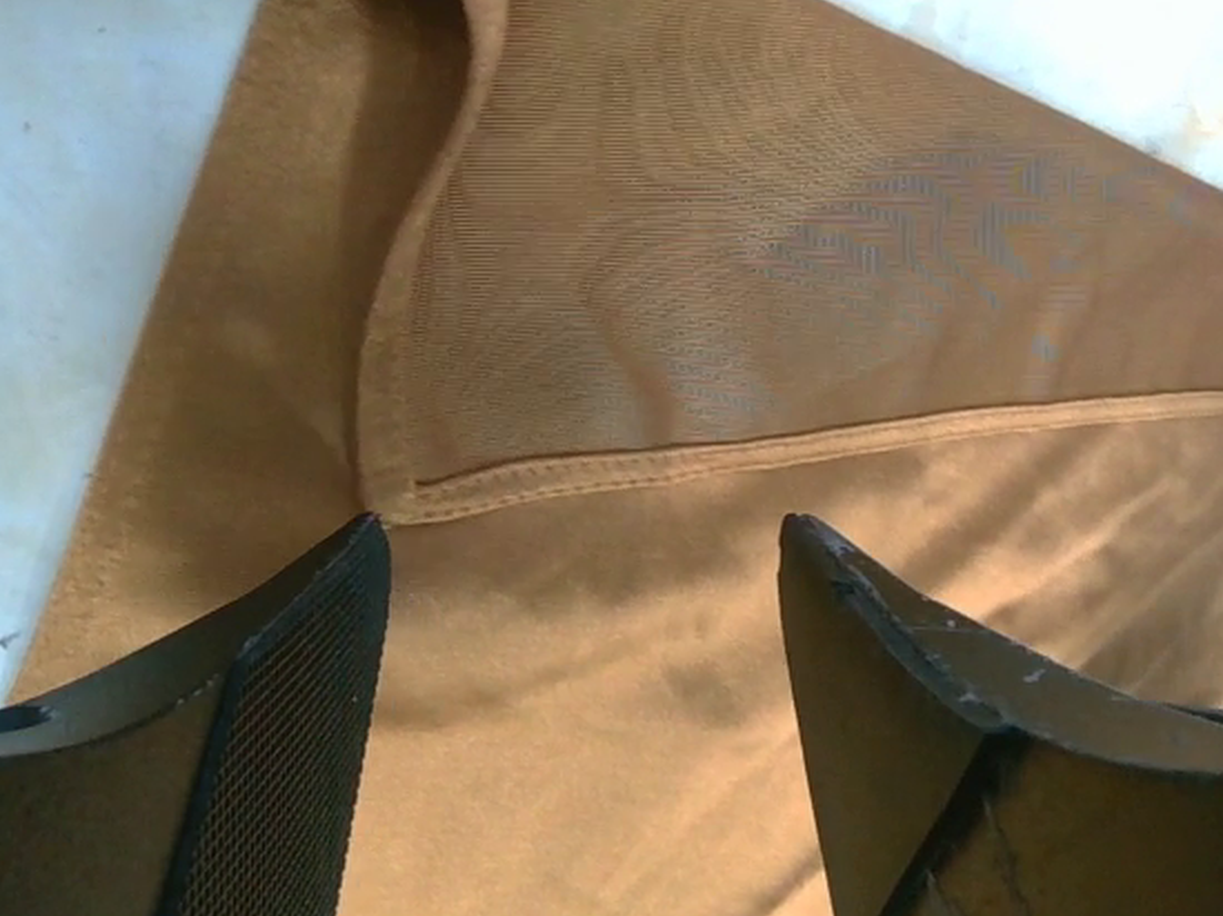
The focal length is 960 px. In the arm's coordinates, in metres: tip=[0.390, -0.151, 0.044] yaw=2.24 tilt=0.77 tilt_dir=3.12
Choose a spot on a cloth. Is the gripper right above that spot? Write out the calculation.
Cloth: at (650, 270)
Going straight down, the gripper lands at: (507, 487)
Offset right in the image ≈ 0.028 m
Offset up in the image ≈ 0.037 m
Image right, in the arm's axes = (cos(yaw), sin(yaw)) = (cos(2.24), sin(2.24)) = (-0.620, 0.784)
Image up, in the arm's axes = (-sin(yaw), cos(yaw)) = (-0.784, -0.620)
Move = offset right × image right + offset up × image up = 0.028 × (-0.620, 0.784) + 0.037 × (-0.784, -0.620) = (-0.046, -0.001) m
New position = tip + move = (0.390, -0.151) + (-0.046, -0.001) = (0.344, -0.152) m
Length of the move = √((-0.046)² + (-0.001)²) = 0.046 m
Lined up (within 0.02 m)? 0.046 ≥ 0.02, so no
